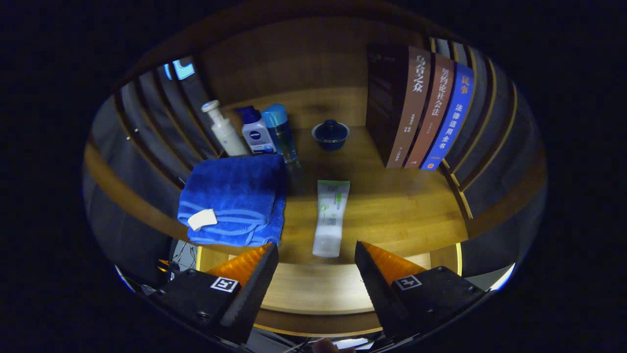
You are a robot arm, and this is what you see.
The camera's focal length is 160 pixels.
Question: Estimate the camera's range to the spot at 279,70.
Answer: It's about 25.5 cm away.

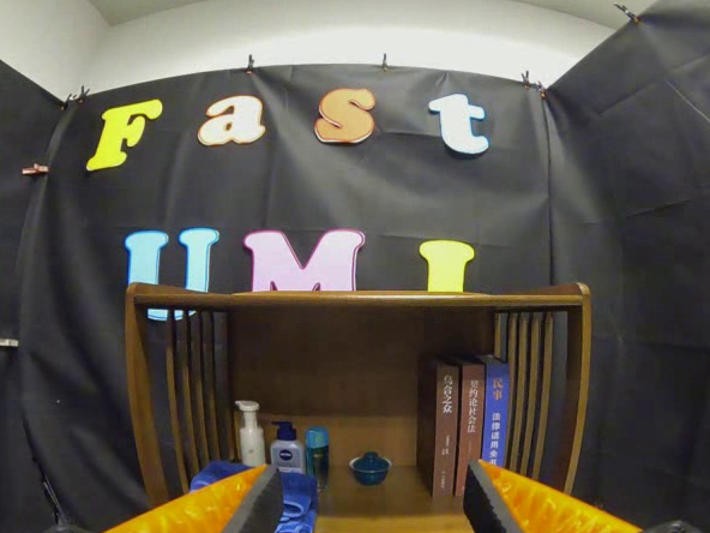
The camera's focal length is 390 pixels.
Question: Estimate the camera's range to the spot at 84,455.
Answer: It's about 96.0 cm away.

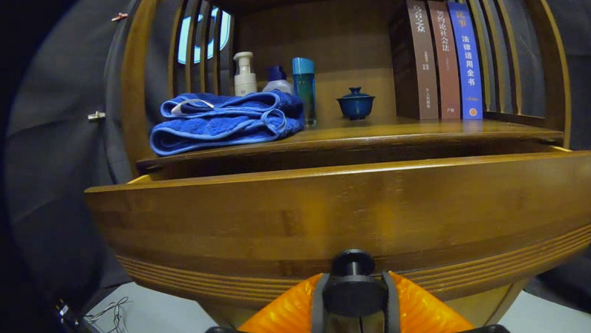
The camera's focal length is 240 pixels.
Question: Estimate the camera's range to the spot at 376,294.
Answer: It's about 10.2 cm away.

